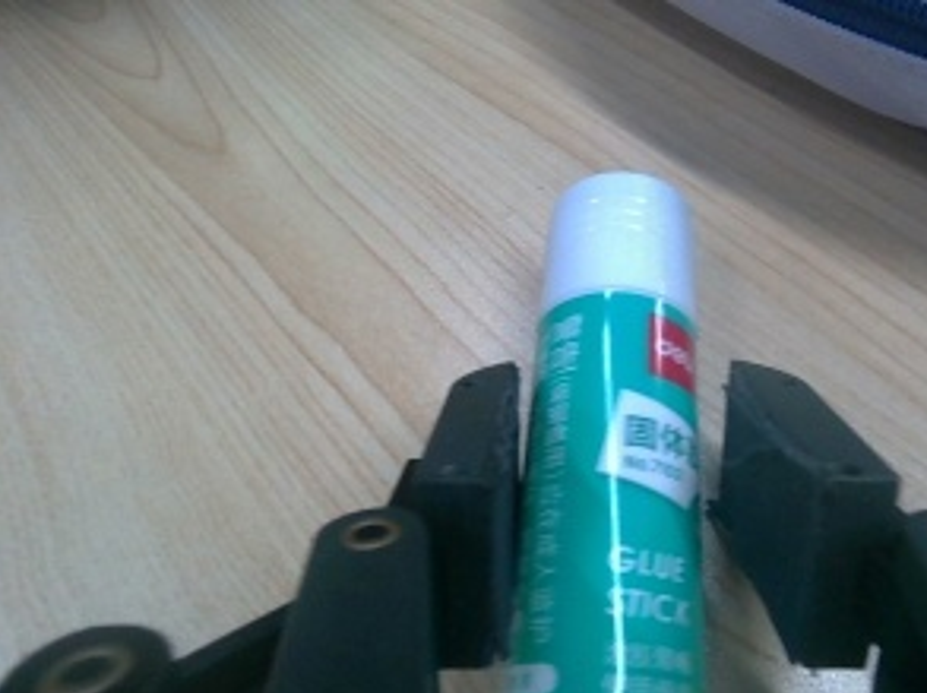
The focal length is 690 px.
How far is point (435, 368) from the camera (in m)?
0.12
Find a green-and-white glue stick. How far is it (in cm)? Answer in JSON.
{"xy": [605, 672], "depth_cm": 6.9}
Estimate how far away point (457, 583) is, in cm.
7.4
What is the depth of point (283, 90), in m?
0.17
